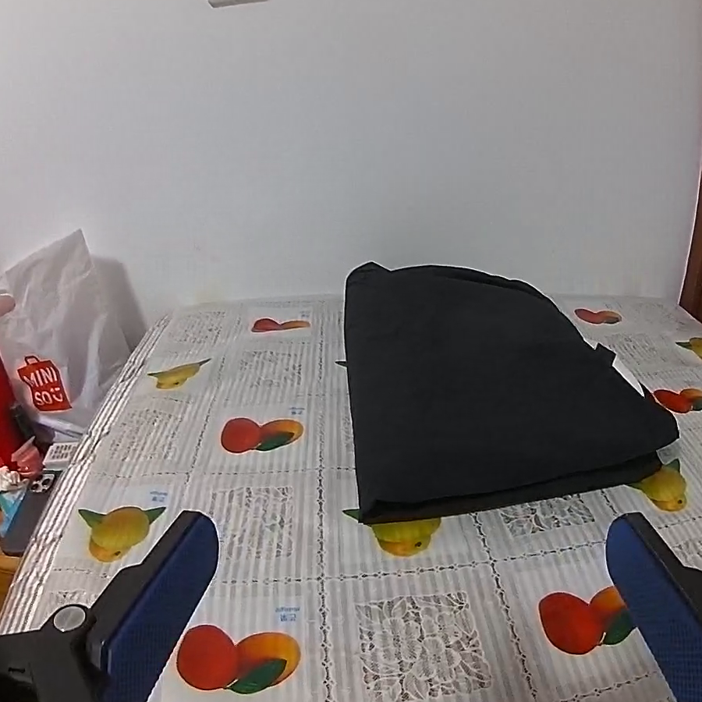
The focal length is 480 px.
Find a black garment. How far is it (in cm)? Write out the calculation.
Pixel: (482, 399)
Opposite edges: (350, 395), (616, 371)
Size in pixels = √((616 − 350)² + (395 − 371)²) = 267 px
True size ≈ 24.6 cm
Distance from the camera = focal length × true size / size in pixels = 480 × 24.6 / 267 = 44.2 cm
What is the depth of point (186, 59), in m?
0.523
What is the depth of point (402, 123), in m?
0.623
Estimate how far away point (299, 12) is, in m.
0.518
